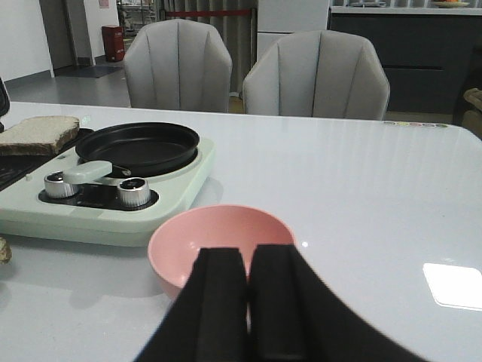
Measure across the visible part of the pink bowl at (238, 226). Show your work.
True size ≈ 13.0 cm
Edge pixels: (152, 264), (279, 219)
Size in the image = √((279 − 152)² + (264 − 219)²) = 135 px
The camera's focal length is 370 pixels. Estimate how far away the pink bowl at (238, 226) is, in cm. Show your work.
Distance from the camera = focal length × true size / size in the image = 370 × 13.0 / 135 = 35.6 cm
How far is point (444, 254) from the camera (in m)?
0.416
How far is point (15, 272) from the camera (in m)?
0.384
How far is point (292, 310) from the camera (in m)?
0.084
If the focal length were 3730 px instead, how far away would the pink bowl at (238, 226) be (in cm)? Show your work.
Distance from the camera = focal length × true size / size in the image = 3730 × 13.0 / 135 = 359.2 cm
